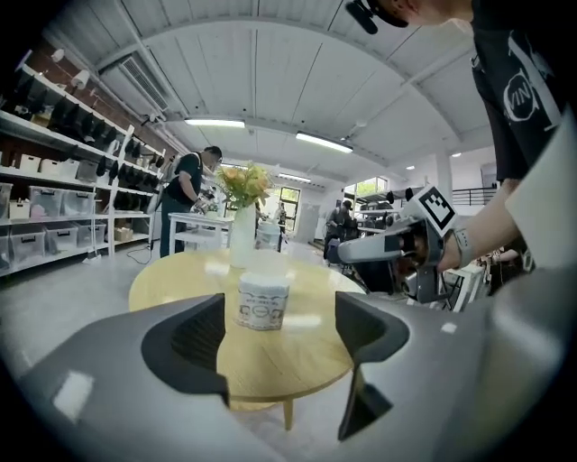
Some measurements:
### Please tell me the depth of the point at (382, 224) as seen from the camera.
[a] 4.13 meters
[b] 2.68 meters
[b] 2.68 meters

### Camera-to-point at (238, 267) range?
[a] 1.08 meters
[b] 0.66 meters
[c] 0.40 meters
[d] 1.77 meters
[c] 0.40 meters

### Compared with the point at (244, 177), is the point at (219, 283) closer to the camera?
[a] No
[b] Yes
[b] Yes

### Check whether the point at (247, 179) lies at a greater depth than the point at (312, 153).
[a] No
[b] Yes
[a] No

